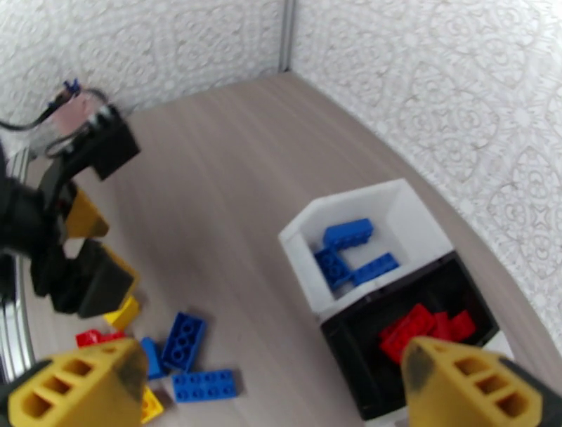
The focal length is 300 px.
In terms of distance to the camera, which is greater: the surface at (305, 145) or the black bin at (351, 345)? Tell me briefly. The surface at (305, 145), it's more distant.
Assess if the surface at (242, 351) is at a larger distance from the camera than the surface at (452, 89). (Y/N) N
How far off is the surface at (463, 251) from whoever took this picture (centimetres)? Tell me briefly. 40.2 centimeters, roughly.
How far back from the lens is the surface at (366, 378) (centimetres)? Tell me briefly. Depth: 24.4 centimeters.
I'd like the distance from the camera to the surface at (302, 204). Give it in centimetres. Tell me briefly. The camera is 43.1 centimeters from the surface at (302, 204).
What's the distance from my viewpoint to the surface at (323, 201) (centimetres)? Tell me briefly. Looks like 33.3 centimeters.
